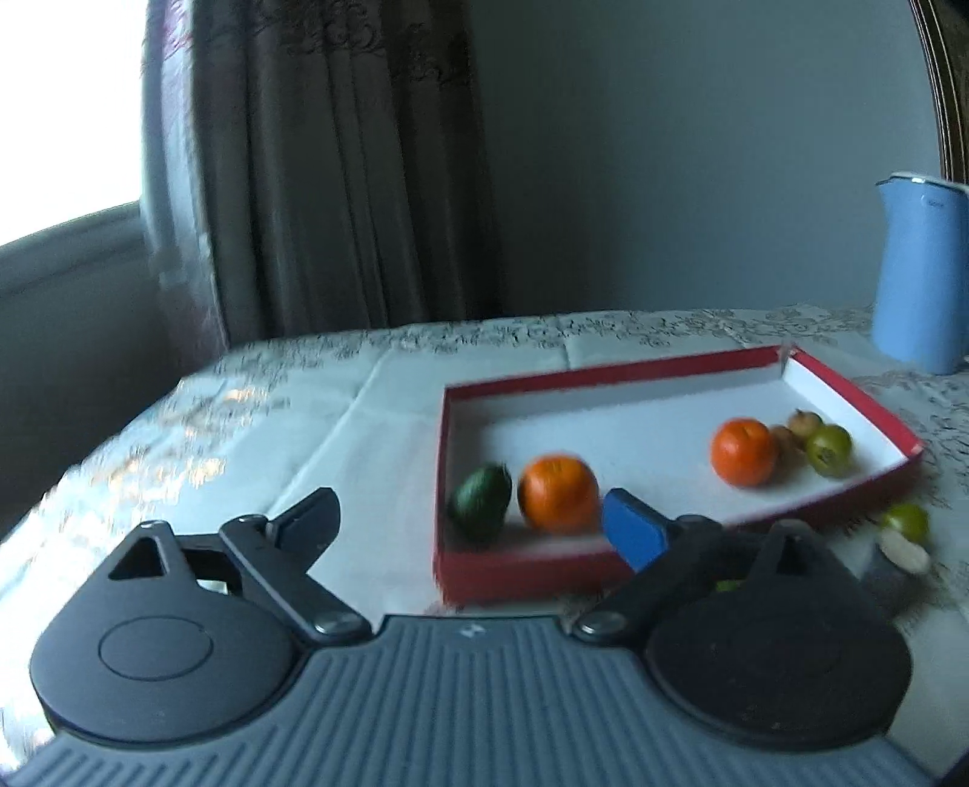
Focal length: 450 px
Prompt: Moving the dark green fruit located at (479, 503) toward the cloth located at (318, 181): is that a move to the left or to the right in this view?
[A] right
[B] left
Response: B

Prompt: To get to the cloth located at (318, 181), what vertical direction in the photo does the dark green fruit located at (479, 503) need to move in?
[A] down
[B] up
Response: B

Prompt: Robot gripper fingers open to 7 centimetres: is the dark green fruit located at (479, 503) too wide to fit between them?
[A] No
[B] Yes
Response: A

